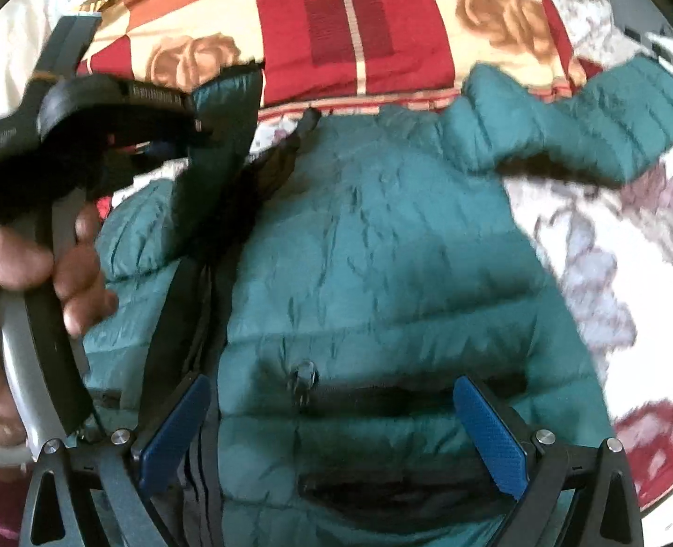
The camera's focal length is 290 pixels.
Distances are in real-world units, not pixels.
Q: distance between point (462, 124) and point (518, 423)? About 0.213 m
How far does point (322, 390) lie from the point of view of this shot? About 0.132 m
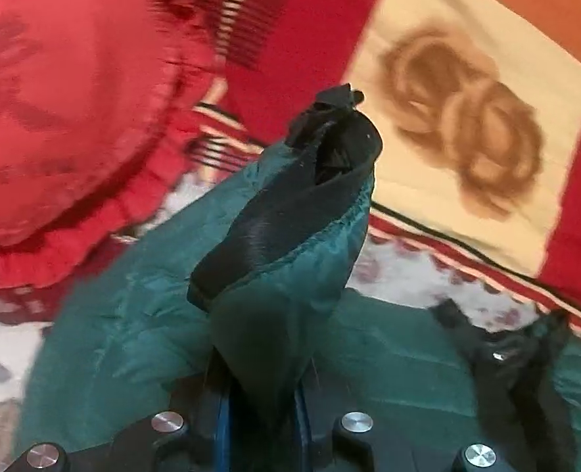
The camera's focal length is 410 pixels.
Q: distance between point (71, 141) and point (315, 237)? About 0.308 m
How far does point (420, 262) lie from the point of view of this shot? About 0.397 m
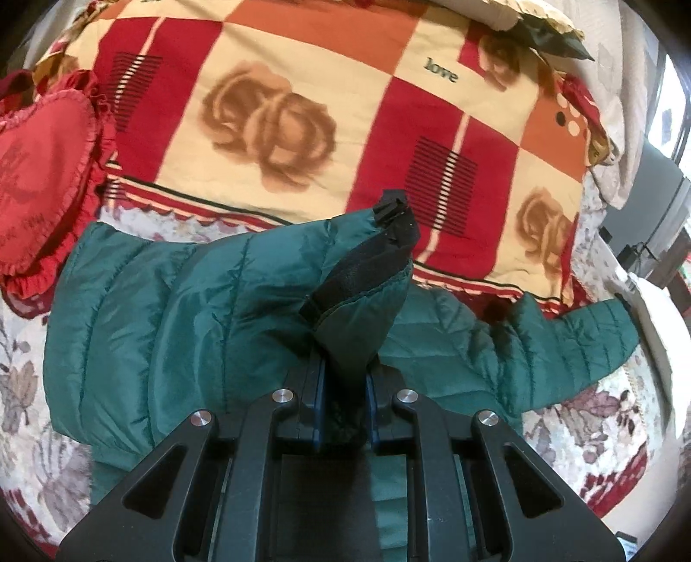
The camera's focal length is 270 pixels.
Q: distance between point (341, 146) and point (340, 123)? About 0.034 m
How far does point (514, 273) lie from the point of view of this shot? About 0.424 m
